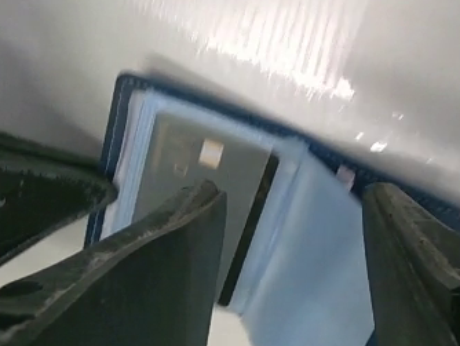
How much further along its pointing direction must the tool tip go to reach the level of the blue card holder near (x=306, y=181) in mm? -> 45 mm ahead.
